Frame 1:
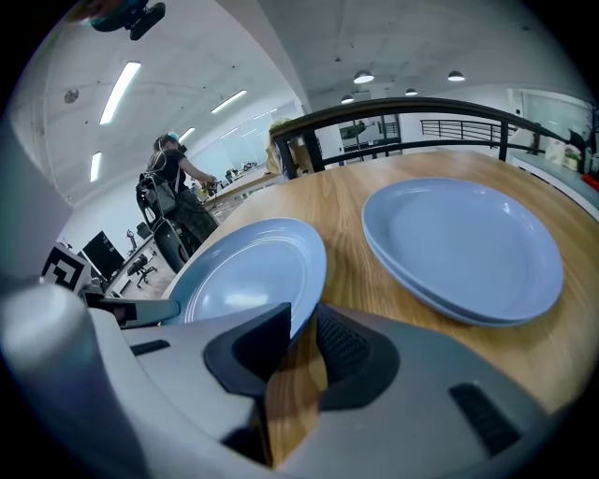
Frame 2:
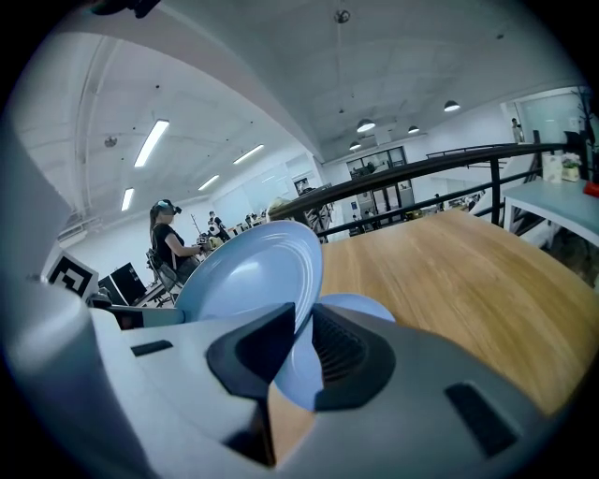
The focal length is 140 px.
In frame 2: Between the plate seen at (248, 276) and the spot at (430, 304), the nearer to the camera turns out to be the plate seen at (248, 276).
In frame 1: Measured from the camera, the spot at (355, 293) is 133 mm away.
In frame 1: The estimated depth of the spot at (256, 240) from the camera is 242 mm.
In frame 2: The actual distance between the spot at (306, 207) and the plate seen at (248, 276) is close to 642 mm.
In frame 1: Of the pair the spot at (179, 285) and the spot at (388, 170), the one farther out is the spot at (388, 170).
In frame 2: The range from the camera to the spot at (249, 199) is 5323 mm.
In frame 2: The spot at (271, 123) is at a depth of 3661 mm.
